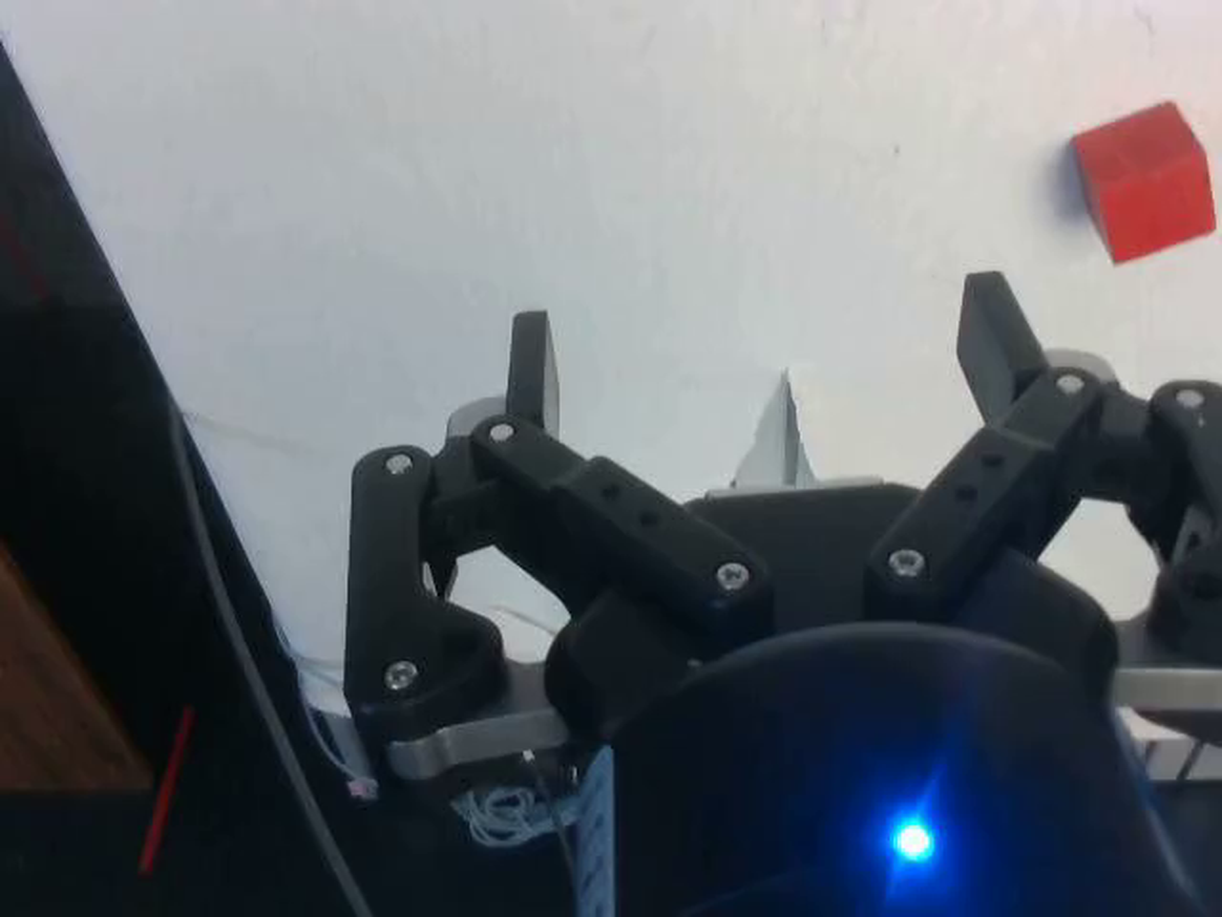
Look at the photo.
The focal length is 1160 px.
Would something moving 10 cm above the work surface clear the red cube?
yes

